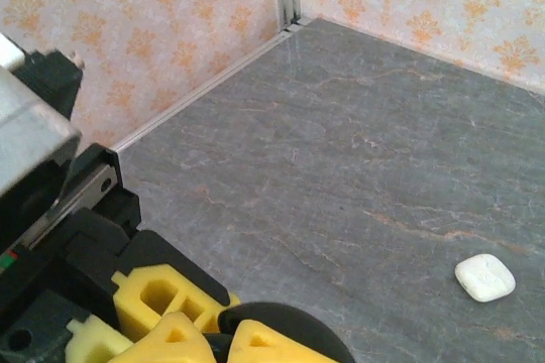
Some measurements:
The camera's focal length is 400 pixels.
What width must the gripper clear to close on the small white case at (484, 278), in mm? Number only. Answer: 46
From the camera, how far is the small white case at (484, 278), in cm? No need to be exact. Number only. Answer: 39
